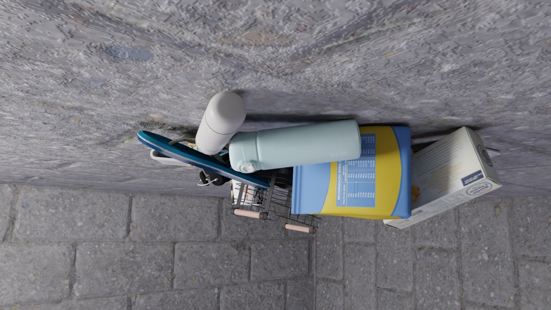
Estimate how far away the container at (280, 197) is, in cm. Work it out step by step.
Opposite edges: (231, 197), (320, 218)
True size across the view: about 24.2 cm
Apparent size = sqrt((320 - 231)^2 + (218 - 197)^2) = 91 px
Focal length: about 390 px
Distance = focal length * true size / apparent size = 390 * 24.2 / 91 = 103.7 cm
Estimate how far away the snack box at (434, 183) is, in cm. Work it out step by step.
Opposite edges: (382, 221), (496, 173)
True size across the view: about 22.4 cm
Apparent size = sqrt((496 - 382)^2 + (221 - 173)^2) = 124 px
Distance = focal length * true size / apparent size = 390 * 22.4 / 124 = 70.5 cm
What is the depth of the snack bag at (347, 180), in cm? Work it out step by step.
Opposite edges: (293, 172), (410, 172)
True size across the view: about 21.0 cm
Apparent size = 410 - 293 = 117 px
Distance = focal length * true size / apparent size = 390 * 21.0 / 117 = 70.0 cm
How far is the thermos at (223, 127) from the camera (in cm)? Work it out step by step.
Opposite edges: (235, 93), (204, 154)
True size across the view: about 10.3 cm
Apparent size = sqrt((235 - 204)^2 + (154 - 93)^2) = 68 px
Distance = focal length * true size / apparent size = 390 * 10.3 / 68 = 59.1 cm
